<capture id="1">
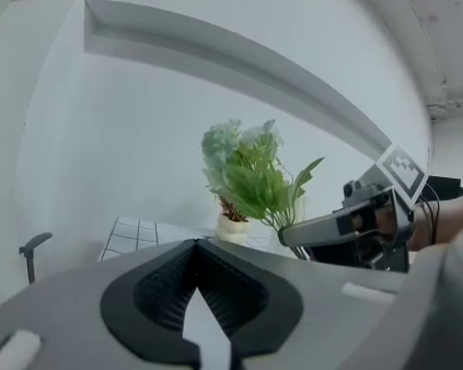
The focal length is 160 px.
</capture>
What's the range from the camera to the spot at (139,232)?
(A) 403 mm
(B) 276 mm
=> A
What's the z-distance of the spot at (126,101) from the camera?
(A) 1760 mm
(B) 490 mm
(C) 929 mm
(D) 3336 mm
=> B
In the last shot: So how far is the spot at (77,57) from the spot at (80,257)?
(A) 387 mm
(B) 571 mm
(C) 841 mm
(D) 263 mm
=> C
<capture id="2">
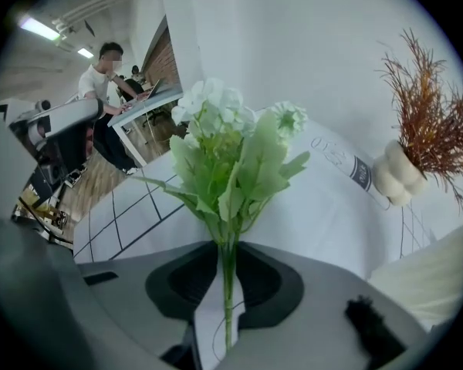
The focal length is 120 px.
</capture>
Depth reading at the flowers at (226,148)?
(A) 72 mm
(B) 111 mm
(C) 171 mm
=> B
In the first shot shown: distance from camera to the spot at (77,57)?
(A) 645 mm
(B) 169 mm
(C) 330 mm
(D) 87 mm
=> C
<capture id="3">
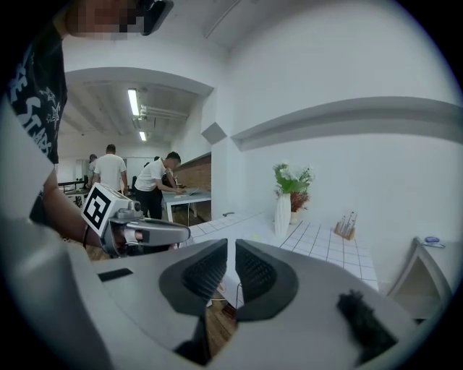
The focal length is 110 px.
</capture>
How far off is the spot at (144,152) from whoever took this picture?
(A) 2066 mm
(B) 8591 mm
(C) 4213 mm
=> C
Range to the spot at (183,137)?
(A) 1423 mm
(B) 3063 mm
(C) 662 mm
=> B
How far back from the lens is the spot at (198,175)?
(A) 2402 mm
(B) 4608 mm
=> A
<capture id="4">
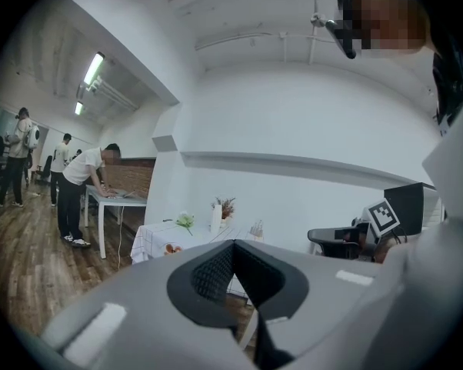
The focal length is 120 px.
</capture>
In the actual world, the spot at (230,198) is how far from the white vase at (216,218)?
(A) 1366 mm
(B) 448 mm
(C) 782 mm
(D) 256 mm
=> B
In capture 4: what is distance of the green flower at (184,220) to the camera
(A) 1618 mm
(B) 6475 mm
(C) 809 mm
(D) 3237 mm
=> C
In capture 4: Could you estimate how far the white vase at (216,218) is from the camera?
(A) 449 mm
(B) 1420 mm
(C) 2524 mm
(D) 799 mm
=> D
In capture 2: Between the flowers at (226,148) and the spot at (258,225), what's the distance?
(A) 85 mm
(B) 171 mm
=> A
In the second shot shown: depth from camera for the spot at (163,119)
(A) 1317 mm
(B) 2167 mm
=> B
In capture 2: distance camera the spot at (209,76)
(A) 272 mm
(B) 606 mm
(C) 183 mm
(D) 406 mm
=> D
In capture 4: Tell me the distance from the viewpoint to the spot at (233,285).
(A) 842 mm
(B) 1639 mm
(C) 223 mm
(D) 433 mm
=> D
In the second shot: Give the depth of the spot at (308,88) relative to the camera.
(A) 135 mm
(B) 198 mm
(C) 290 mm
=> C
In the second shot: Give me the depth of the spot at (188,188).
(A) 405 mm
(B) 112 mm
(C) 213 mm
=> B
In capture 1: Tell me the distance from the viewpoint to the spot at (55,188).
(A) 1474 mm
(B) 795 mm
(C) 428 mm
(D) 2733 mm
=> C
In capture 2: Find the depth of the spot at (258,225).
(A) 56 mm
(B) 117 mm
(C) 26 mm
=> B
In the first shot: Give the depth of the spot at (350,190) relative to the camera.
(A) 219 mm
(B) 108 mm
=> A
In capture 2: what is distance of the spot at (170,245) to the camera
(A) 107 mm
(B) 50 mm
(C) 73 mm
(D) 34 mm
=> A
